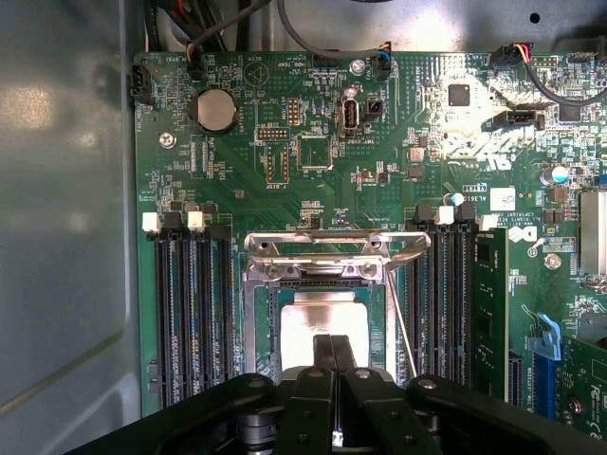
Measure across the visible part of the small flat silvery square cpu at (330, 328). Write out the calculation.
Real span ≈ 4.3 cm
Endpoints: (279, 331), (368, 326)
Span in the image = √((368 - 279)² + (331 - 326)²) = 89 px
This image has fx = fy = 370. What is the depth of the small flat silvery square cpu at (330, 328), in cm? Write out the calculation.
Depth = focal length · real span / span in the image = 370 · 4.3 / 89 = 17.9 cm
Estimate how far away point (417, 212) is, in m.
0.17
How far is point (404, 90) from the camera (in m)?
0.19
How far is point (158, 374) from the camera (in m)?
0.19
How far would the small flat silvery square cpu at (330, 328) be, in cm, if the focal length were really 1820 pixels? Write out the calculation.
Depth = focal length · real span / span in the image = 1820 · 4.3 / 89 = 87.9 cm
